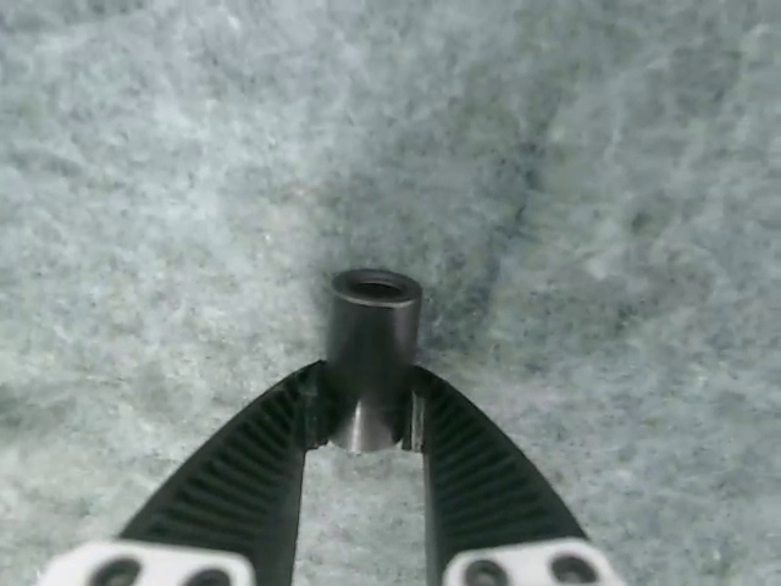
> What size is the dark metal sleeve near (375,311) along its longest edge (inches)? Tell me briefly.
At full length, the dark metal sleeve near (375,311) measures close to 1.5 in.
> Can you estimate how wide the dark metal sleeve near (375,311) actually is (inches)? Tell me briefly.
To grasp the dark metal sleeve near (375,311), the gripper must open about 0.7 in.
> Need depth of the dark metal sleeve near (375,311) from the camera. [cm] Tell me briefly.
From the lens, the dark metal sleeve near (375,311) is about 10.3 cm away.
